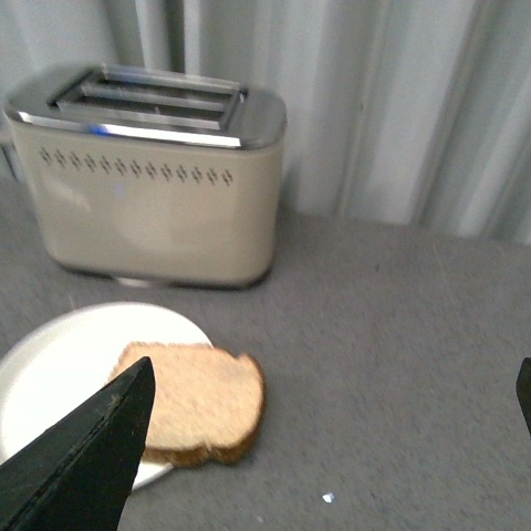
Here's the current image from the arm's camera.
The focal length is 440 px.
(1) What would you say the width of the toaster at [152, 166] is, in mm?
Solution: Roughly 235 millimeters.
(2) Taking depth into account, what's the distance between the bread at [208, 403] and the toaster at [152, 166], in mm?
Solution: ~206 millimeters
